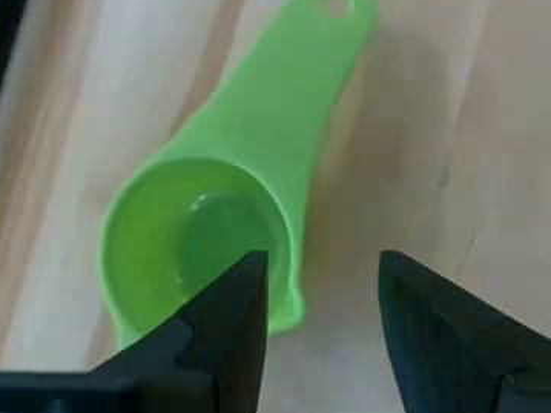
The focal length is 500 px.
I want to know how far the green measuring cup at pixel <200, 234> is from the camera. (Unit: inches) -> 6.8
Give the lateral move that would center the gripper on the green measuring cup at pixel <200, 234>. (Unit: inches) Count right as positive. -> -1.6
